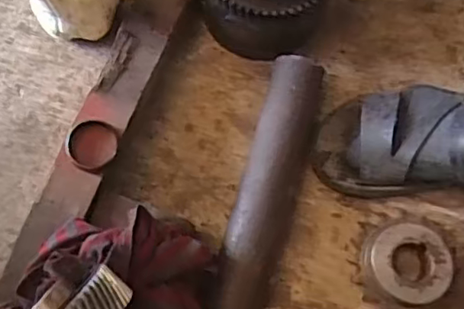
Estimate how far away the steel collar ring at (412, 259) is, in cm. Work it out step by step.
Endpoints: (359, 264), (454, 264)
True size ~ 8.9 cm
Apparent size = 454 - 359 = 95 px
Focal length ~ 590 px
Depth = focal length * true size / apparent size = 590 * 8.9 / 95 = 55.3 cm
